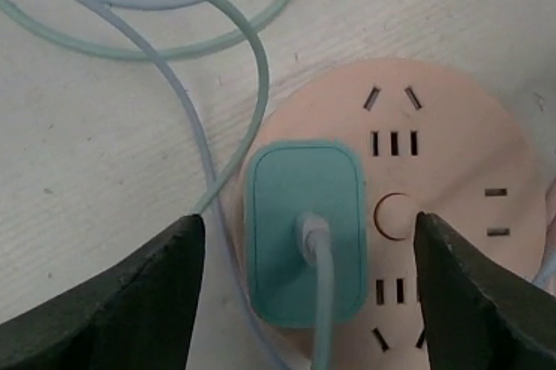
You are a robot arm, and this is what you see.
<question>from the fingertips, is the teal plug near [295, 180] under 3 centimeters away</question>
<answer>Yes</answer>
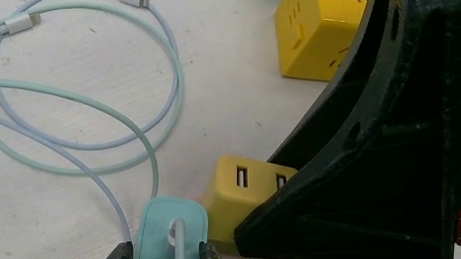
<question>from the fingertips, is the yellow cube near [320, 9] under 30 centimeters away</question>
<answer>Yes</answer>
